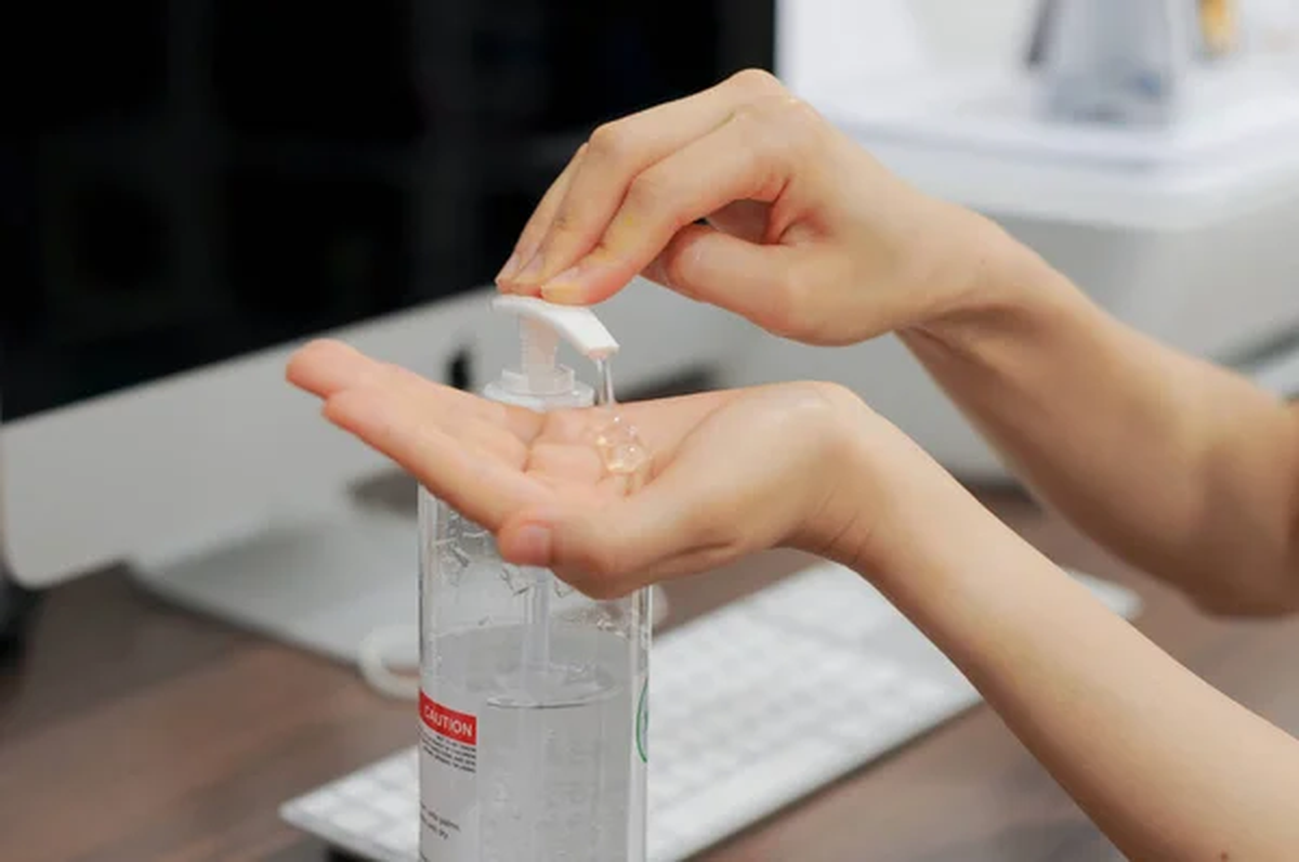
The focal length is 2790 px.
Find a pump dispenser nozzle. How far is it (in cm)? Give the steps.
Pixel: (544, 354)
Opposite edges: (529, 406), (568, 306)
Size in the image = sqrt((568 - 529)^2 + (406 - 306)^2) = 107 px
Real size: about 3.2 cm
Depth = focal length * real size / size in the image = 2790 * 3.2 / 107 = 83.4 cm
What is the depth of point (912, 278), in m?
0.994
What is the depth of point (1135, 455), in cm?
111.5
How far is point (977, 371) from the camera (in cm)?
107.3
